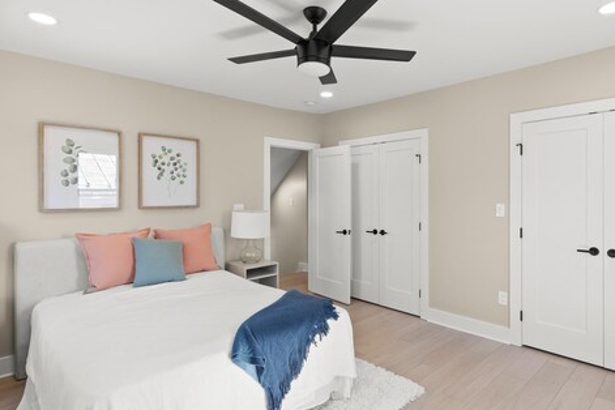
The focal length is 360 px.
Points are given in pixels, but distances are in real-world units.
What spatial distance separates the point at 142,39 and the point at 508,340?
156 inches

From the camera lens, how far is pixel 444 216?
3.70 m

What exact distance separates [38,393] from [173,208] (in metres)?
1.99

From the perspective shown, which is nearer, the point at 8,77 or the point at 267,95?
the point at 8,77

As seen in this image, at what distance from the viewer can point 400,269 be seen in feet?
13.7

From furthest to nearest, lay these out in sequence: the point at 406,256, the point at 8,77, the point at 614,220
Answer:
the point at 406,256 > the point at 8,77 > the point at 614,220

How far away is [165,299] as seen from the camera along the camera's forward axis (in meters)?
2.82

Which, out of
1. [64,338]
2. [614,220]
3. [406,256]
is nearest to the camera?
[64,338]

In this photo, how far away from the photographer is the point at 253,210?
173 inches

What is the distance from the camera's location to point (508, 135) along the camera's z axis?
316 cm

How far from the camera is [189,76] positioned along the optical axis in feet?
11.8

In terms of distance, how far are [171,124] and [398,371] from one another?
320 centimetres

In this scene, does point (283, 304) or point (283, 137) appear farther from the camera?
point (283, 137)

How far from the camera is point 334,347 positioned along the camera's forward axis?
7.73ft

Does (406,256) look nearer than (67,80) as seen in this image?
No

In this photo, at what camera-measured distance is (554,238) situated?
290 cm

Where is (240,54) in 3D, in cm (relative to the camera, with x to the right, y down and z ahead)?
(-52, -122, 298)

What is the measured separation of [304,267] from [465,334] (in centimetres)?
343

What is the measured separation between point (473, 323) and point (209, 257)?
106 inches

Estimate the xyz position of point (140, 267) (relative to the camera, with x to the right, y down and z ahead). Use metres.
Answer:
(-1.38, 0.52, 3.20)

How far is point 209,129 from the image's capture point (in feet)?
13.6

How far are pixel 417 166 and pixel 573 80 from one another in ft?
5.40

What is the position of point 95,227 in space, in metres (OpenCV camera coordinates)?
(-1.88, 0.20, 3.48)
